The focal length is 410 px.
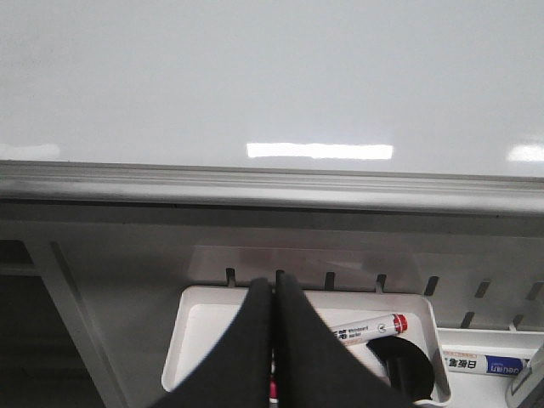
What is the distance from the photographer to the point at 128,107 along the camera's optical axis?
0.231 meters

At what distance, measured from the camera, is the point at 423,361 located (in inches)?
12.39

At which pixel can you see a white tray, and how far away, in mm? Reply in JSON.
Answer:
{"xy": [196, 336], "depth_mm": 327}

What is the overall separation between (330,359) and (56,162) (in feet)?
0.704

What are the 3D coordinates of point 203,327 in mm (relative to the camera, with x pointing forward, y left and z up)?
(331, 57, -105)

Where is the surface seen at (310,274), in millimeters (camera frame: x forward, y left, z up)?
(334, -28, -63)

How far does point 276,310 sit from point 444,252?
24.9 centimetres

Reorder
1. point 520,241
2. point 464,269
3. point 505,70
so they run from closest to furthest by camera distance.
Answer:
point 505,70 → point 520,241 → point 464,269

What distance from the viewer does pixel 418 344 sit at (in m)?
0.331

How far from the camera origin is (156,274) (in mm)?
337

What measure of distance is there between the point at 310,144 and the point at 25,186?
0.160 meters

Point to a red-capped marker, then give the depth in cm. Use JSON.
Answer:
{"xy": [372, 327], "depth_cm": 32.6}

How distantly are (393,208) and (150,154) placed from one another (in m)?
0.138

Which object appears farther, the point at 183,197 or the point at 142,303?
the point at 142,303

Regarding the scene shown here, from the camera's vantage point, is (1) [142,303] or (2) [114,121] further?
(1) [142,303]

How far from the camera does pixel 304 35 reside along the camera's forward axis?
0.222 meters

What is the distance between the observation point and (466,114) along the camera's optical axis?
22.2cm

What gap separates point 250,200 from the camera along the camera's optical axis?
9.04 inches

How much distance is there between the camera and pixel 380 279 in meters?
0.334
